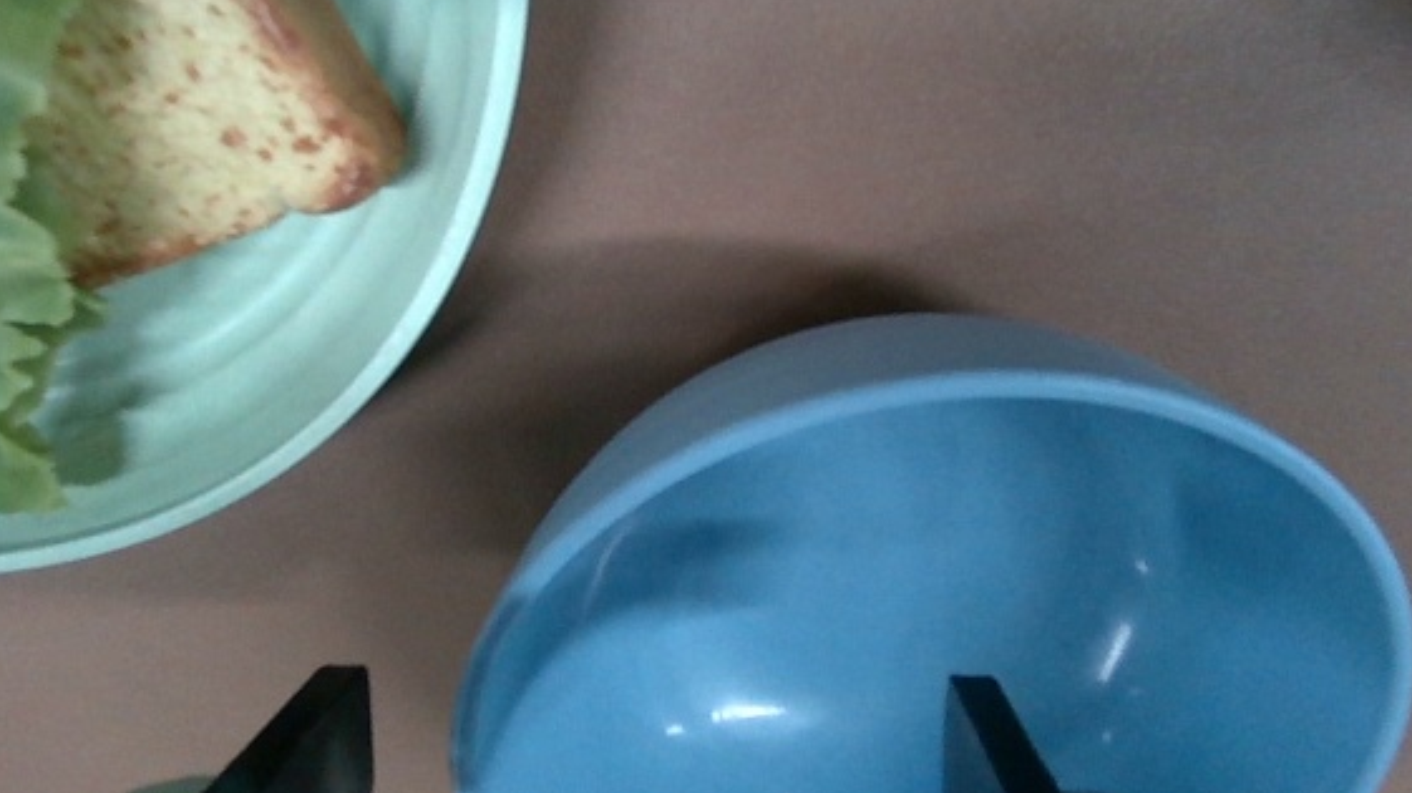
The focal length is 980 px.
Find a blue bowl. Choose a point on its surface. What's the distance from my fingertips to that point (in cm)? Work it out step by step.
Where the fingertips would meet: pixel (659, 727), depth ~ 16.4 cm
Blue bowl: pixel (877, 509), depth ~ 18.2 cm
Ahead = object depth - fingertip depth = 18.2 - 16.4 = 1.8 cm
Right of the fingertips ~ 3.9 cm
Down from the fingertips ~ -3.4 cm
Straight-line distance = sqrt(ahead**2 + right**2 + down**2) = sqrt(1.8**2 + 3.9**2 + (-3.4)**2) = 5.5 cm
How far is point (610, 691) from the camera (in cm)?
17.6
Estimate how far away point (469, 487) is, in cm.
17.9
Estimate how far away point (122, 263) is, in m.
0.13
